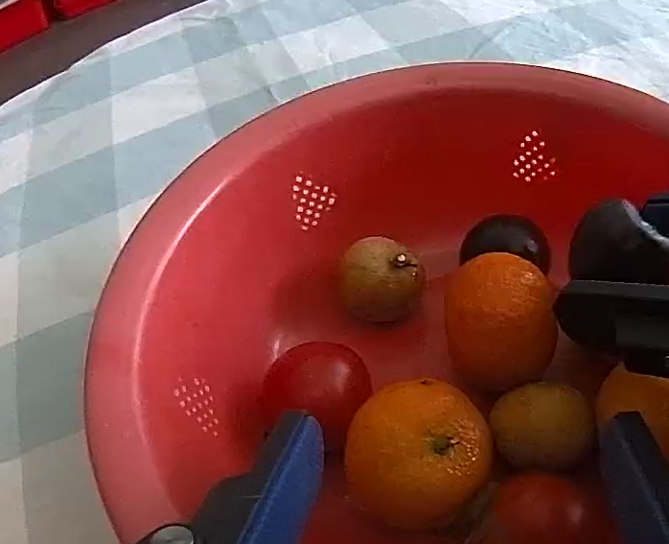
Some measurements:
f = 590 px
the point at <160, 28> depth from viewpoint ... 38.2 centimeters
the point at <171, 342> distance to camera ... 14.9 centimeters
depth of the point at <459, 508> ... 13.1 centimeters
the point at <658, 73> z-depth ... 27.0 centimeters
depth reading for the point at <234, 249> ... 17.7 centimeters
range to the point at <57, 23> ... 172.4 centimeters
